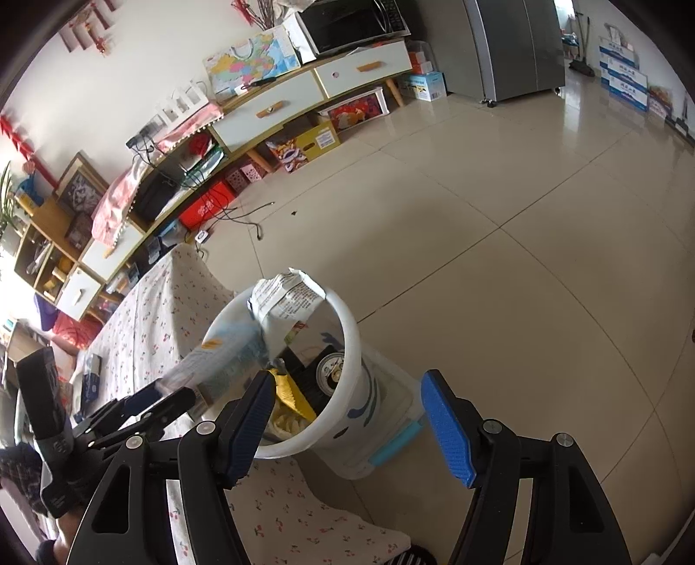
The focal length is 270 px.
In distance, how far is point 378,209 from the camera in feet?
2.40

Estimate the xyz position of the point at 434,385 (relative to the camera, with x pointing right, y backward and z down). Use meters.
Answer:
(0.033, -0.096, 0.031)

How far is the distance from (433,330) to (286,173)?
0.93m

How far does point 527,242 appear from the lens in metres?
0.52

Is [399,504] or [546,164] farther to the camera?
[546,164]

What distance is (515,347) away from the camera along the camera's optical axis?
43.7 cm

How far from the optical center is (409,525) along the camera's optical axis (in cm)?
35.0

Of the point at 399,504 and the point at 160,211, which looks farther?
the point at 160,211

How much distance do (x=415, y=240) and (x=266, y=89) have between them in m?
0.87

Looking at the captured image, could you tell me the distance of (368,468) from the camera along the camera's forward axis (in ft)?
1.05

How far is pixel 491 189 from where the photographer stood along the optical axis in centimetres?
63.4

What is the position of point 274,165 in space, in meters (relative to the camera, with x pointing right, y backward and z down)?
(-0.346, -1.088, -0.650)

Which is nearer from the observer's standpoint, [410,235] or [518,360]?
[518,360]

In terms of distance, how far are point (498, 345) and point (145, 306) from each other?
2.100ft

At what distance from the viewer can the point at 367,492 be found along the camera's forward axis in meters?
0.40

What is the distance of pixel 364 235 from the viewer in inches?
27.52

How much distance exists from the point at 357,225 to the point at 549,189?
0.60 metres

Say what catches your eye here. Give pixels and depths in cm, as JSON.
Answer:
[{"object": "yellow wrapper", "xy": [291, 391], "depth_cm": 21.5}, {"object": "carton", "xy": [226, 358], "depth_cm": 22.6}, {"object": "red can", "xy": [332, 367], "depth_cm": 28.2}, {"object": "tiled floor", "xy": [499, 243], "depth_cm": 54.9}]
